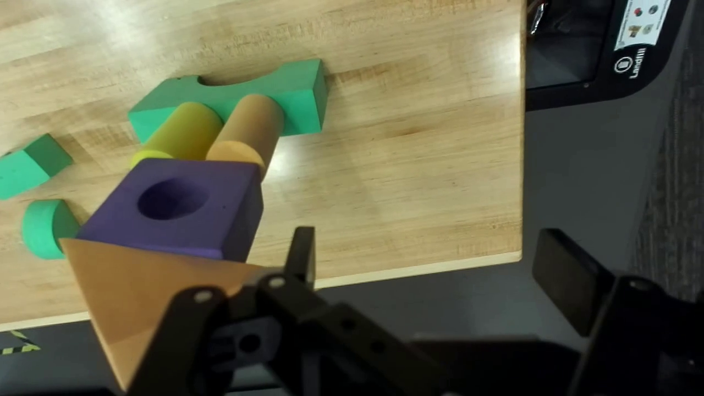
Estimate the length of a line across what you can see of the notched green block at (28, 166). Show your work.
Physical size ≈ 3.9 cm
Edge pixels: (20, 149), (39, 185)
Size in the image = sqrt((39 - 20)^2 + (185 - 149)^2) = 41 px
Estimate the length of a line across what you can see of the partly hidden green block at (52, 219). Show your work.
Physical size ≈ 6.8 cm
Edge pixels: (33, 253), (63, 201)
Size in the image = sqrt((63 - 33)^2 + (253 - 201)^2) = 60 px
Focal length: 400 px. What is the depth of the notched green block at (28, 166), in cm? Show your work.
Distance = focal length * physical size / size in the image = 400 * 3.9 / 41 = 38.0 cm
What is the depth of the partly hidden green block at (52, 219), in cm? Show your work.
Distance = focal length * physical size / size in the image = 400 * 6.8 / 60 = 45.3 cm
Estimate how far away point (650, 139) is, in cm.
144.9
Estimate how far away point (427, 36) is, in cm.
34.9
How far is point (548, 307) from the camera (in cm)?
211.7
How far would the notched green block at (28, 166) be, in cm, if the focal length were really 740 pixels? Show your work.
Distance = focal length * physical size / size in the image = 740 * 3.9 / 41 = 70.4 cm
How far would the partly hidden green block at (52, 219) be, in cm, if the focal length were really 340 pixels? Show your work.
Distance = focal length * physical size / size in the image = 340 * 6.8 / 60 = 38.5 cm
